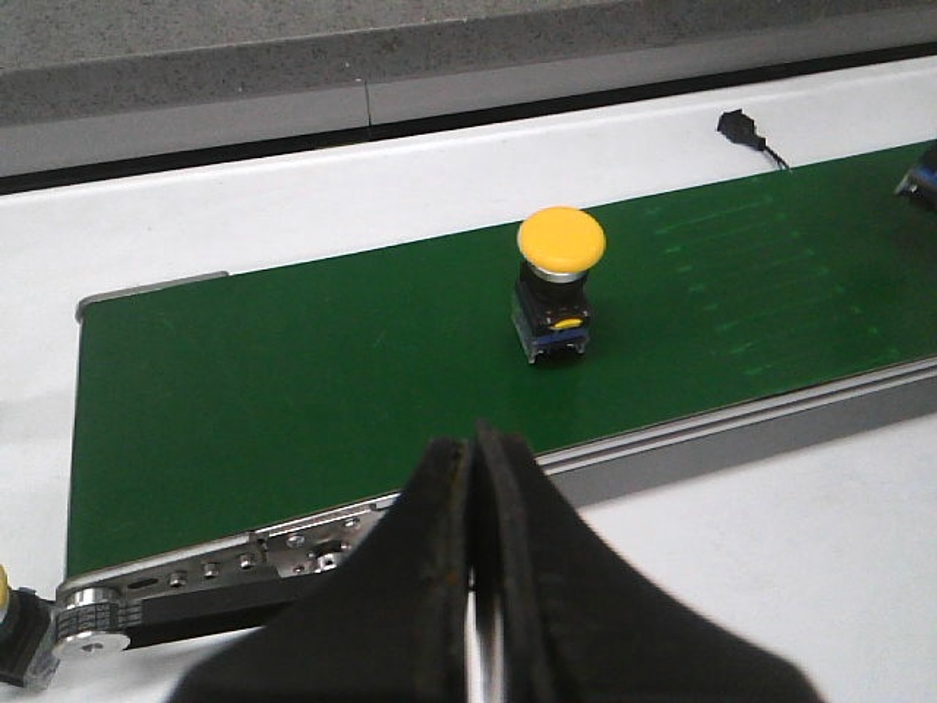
**With the least rotation, the arm should get the green conveyor belt near [265, 396] off the edge of the image. Should the camera yaw left or right?**
Right

**Suppose the image is a map with north at the top. Is the yellow button near [561, 240] north of the green conveyor belt near [265, 396]?**
Yes

**Mirror the photo across its vertical centre line. From the green conveyor belt near [265, 396], which way is the yellow button near [561, 240] now, left or right?**
Left

